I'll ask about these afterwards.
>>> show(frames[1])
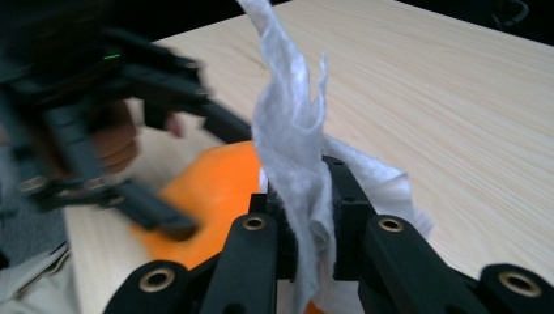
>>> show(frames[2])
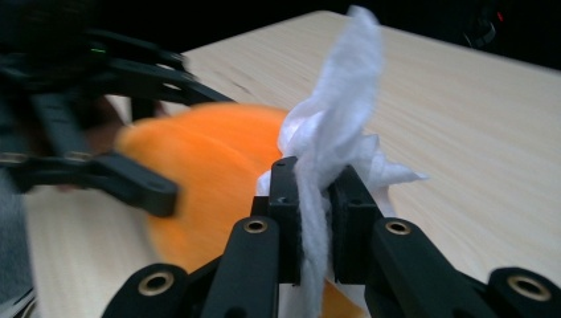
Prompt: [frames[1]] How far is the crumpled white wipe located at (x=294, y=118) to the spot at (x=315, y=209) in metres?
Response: 0.027 metres

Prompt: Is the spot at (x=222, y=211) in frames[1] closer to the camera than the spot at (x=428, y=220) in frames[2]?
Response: yes

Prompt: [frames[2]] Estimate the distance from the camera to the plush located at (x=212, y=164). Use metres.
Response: 0.111 metres

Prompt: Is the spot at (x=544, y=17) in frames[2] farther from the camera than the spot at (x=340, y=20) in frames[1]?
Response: yes

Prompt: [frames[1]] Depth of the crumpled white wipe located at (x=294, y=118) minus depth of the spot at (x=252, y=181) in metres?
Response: -0.038 metres

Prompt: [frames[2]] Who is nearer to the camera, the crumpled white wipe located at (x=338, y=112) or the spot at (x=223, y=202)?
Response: the crumpled white wipe located at (x=338, y=112)

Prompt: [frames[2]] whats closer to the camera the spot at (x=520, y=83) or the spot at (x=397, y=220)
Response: the spot at (x=397, y=220)

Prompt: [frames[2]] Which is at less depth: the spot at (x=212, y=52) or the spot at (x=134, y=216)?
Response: the spot at (x=134, y=216)

